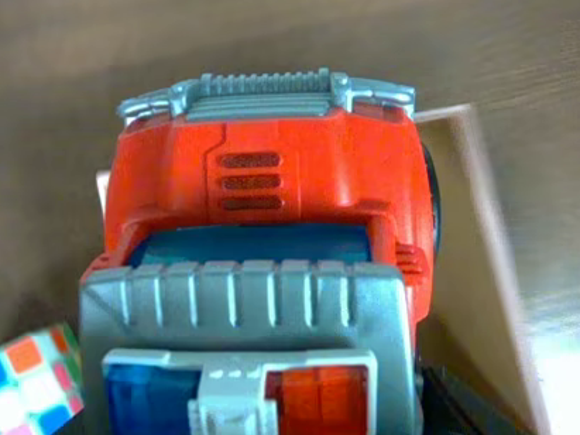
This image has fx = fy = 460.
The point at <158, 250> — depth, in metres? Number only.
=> 0.068
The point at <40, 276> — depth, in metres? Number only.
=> 0.301
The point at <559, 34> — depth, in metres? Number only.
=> 0.374
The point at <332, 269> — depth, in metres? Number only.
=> 0.060
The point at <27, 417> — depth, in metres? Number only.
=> 0.236
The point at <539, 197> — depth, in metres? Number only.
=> 0.353
